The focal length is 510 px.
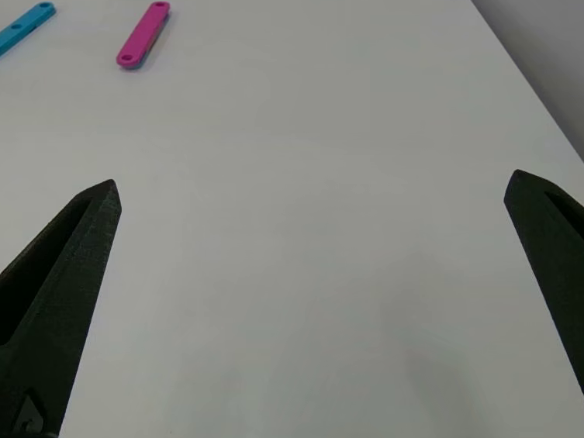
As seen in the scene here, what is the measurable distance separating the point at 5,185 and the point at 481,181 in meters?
0.317

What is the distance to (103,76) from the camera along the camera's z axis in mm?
421

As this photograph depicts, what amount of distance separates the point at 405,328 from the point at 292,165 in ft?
0.462

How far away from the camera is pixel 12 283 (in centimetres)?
9.2

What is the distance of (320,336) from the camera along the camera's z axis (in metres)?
0.253

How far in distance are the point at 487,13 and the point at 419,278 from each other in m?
0.435

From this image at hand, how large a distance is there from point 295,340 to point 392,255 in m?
0.083

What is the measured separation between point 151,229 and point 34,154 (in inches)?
4.56

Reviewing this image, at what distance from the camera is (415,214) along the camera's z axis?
323mm

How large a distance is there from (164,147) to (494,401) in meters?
0.257

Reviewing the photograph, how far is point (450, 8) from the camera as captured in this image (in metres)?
0.570

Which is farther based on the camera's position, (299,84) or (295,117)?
(299,84)

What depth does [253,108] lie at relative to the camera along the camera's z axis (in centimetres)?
39.9

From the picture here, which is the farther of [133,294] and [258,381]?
[133,294]

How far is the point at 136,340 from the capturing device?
24.5 cm

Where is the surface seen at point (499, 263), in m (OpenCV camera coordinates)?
(0.120, 0.026, 0.298)

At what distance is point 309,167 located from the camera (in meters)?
0.351

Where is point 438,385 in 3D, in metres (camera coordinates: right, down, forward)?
(0.068, 0.078, 0.239)

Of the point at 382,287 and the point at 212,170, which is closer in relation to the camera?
the point at 382,287

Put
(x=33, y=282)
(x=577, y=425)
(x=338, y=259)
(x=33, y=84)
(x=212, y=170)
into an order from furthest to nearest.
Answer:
(x=33, y=84)
(x=212, y=170)
(x=338, y=259)
(x=577, y=425)
(x=33, y=282)

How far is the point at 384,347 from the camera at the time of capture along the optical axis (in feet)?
0.825

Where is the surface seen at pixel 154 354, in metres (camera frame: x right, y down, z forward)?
(-0.066, 0.065, 0.240)

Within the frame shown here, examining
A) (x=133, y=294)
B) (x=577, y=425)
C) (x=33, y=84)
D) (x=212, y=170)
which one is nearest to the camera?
(x=577, y=425)
